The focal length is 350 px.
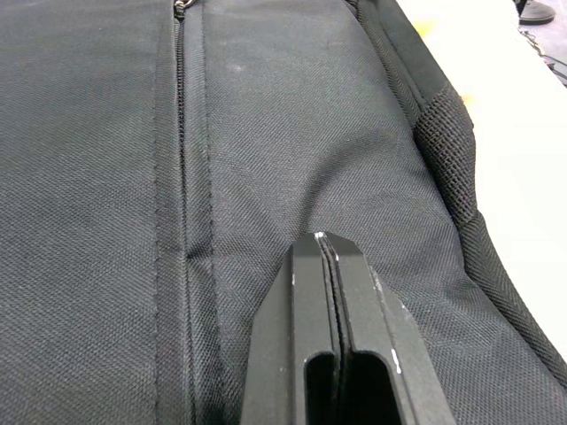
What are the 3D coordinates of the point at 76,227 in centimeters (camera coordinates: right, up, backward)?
(-5.6, -0.4, -9.5)

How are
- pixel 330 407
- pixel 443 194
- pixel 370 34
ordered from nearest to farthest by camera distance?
pixel 330 407, pixel 443 194, pixel 370 34

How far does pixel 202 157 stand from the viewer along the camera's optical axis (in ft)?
0.357

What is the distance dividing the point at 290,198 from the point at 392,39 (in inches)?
3.97

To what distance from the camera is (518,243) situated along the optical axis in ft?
0.384

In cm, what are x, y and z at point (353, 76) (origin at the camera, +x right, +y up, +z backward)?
(3.1, 5.8, -14.8)

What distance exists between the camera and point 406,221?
0.114m

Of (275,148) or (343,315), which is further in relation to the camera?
(275,148)

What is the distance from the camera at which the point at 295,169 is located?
0.115 m

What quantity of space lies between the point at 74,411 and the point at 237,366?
0.110 feet

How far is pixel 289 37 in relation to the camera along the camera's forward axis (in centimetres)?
15.9

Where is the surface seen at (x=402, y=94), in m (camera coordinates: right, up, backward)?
(0.050, 0.049, -0.144)

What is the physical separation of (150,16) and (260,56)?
65 mm

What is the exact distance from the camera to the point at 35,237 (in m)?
0.093

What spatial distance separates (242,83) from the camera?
134 millimetres

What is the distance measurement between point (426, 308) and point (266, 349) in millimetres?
56

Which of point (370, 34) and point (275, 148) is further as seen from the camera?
point (370, 34)

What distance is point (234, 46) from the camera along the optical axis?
147 mm

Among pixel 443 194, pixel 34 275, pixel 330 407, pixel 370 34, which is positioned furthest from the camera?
pixel 370 34

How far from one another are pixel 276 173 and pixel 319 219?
0.020 m

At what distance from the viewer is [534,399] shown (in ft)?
0.269

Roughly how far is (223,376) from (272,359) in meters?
0.022

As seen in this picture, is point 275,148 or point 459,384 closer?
point 459,384
